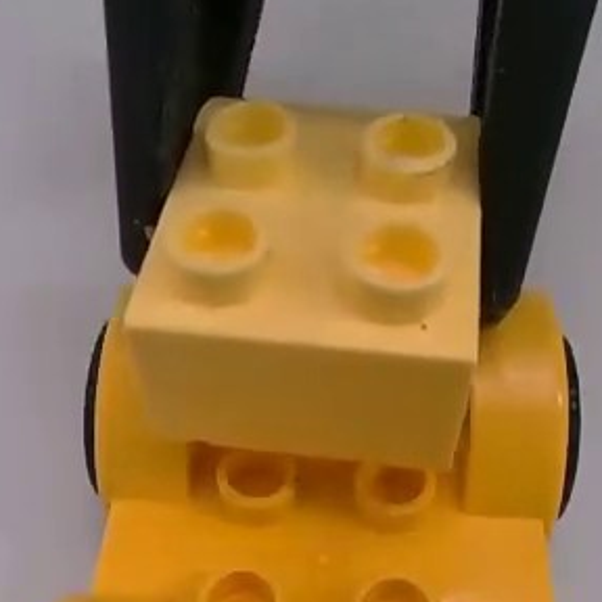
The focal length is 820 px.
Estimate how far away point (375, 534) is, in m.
0.098
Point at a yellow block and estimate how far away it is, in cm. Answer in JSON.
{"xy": [302, 316], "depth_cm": 7.6}
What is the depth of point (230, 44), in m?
0.107
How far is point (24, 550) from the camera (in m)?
0.113
